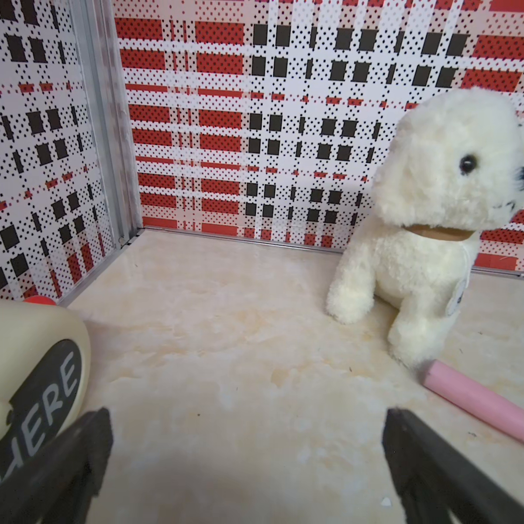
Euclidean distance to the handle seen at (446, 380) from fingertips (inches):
9
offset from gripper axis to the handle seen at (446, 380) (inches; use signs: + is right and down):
7, 4
